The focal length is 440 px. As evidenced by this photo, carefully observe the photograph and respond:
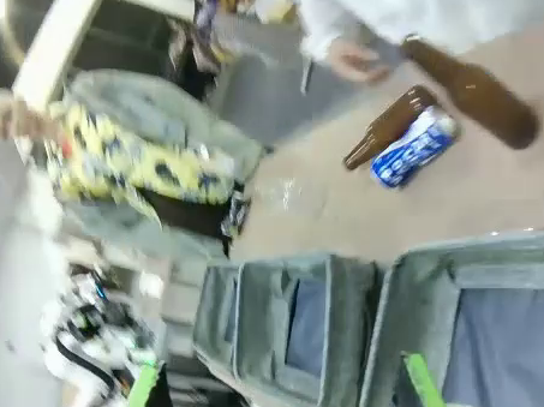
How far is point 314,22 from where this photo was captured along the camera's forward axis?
0.680 m

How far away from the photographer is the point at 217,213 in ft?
4.403

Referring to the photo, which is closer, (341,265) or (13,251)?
(341,265)

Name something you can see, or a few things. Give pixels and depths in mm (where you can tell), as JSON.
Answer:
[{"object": "Can basket", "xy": [491, 259]}, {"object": "blue can", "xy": [412, 149], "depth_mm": 562}]

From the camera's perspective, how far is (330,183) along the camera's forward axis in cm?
81.5

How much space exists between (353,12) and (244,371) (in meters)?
0.644

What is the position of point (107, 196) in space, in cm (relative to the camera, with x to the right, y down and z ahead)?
(-53.9, -3.1, 135.2)

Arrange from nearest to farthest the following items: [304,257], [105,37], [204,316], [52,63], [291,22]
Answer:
[304,257] < [204,316] < [291,22] < [52,63] < [105,37]

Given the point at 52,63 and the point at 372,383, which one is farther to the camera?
the point at 52,63

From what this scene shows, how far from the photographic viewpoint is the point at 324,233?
2.575ft

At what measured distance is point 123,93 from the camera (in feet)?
4.050

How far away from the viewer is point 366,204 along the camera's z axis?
0.688m

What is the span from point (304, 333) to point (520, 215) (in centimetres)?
43.9

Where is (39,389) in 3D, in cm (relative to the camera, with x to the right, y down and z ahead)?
(-307.7, 236.9, 471.7)

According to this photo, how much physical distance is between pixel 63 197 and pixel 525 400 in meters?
1.410

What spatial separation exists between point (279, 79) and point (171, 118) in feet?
9.406

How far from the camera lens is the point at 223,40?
252.0cm

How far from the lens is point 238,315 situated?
2.506 ft
